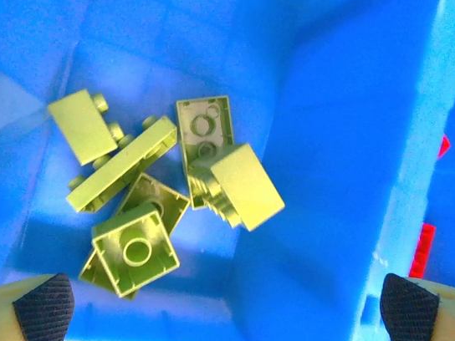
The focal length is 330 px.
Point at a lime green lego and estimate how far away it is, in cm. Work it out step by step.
Position in the image: (132, 245)
Edges: (118, 214), (150, 281)
Size in pixels = √((150 - 118)² + (281 - 214)²) = 74 px
Physical size ≈ 3.6 cm
Distance from the camera = focal length · physical size / size in pixels = 330 · 3.6 / 74 = 16.1 cm
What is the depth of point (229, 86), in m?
0.209
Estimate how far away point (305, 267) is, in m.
0.152
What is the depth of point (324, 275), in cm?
14.0
